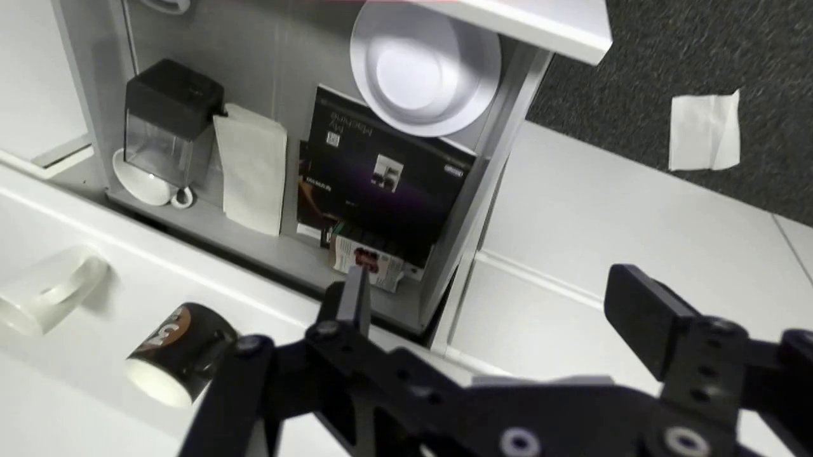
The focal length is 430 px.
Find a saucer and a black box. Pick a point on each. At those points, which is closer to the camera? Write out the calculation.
Saucer: at (416, 70), depth ≈ 42.4 cm
Black box: at (381, 178), depth ≈ 56.9 cm
Comparison: 42.4 < 56.9
Answer: saucer
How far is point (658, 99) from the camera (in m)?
1.040
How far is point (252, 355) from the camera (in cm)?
10.5
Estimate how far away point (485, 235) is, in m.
0.683
